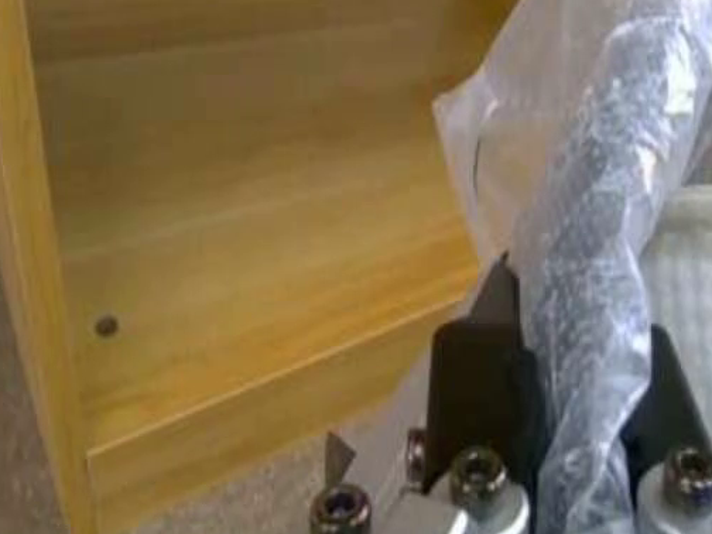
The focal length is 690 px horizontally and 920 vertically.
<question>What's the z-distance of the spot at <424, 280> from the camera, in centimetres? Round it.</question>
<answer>55 centimetres.</answer>
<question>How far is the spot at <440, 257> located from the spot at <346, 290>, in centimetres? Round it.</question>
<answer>8 centimetres.</answer>
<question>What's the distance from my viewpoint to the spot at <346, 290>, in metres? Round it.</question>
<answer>0.53 metres.</answer>
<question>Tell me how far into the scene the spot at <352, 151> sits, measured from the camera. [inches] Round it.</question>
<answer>24 inches.</answer>
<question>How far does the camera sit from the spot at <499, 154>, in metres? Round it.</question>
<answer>0.18 metres.</answer>
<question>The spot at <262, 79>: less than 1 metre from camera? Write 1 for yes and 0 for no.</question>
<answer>1</answer>
